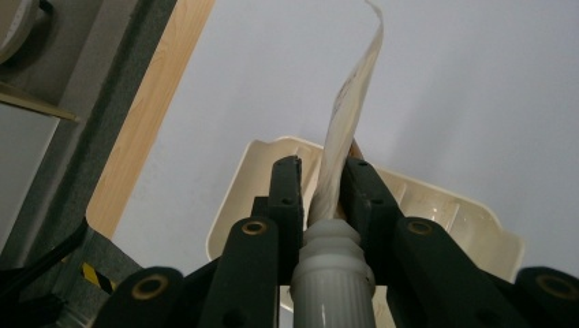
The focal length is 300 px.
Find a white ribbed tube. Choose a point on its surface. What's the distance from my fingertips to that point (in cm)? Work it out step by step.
Where the fingertips would meet: at (316, 181), depth ≈ 11.2 cm
White ribbed tube: at (332, 279), depth ≈ 6.8 cm
Ahead = object depth - fingertip depth = 6.8 - 11.2 = -4.4 cm
Right of the fingertips ≈ -0.1 cm
Down from the fingertips ≈ 2.0 cm
Total distance = √(ahead² + right² + down²) = √((-4.4)² + (-0.1)² + 2.0²) = 4.8 cm
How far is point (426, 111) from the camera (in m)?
0.320
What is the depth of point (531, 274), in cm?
6.2
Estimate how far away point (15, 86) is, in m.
1.446
